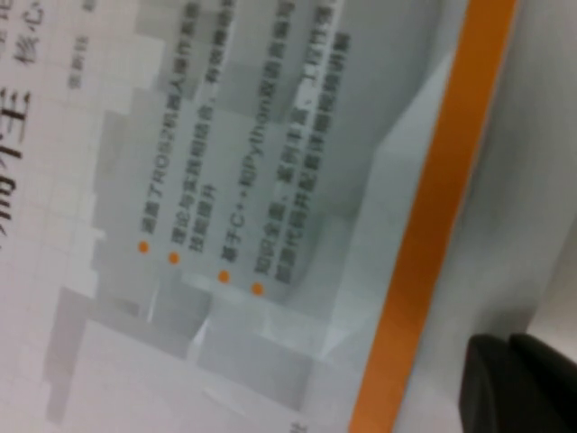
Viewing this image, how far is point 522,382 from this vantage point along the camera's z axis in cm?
9.3

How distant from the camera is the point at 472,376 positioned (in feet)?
0.362

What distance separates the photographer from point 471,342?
0.113 m

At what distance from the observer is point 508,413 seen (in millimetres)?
84

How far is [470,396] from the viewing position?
112mm

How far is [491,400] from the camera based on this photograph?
0.092m

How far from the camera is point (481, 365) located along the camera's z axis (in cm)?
10.3

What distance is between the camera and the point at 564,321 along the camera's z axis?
0.148 m

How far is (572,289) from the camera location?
14.6cm
